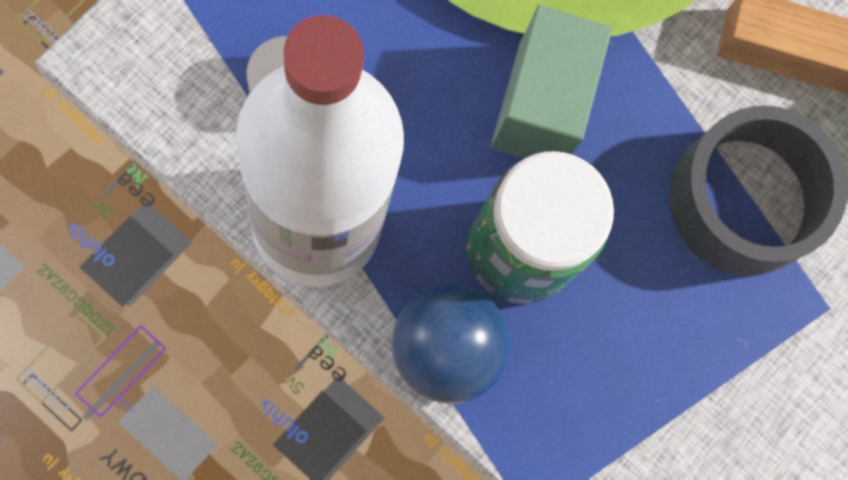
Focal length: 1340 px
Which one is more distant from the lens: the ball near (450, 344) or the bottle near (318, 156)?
The ball.
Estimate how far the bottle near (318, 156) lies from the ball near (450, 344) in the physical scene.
About 187 mm.
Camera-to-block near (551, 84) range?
About 753 mm.
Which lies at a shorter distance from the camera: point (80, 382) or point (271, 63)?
Point (271, 63).
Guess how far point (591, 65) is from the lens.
About 757 mm.
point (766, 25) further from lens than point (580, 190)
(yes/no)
Yes.
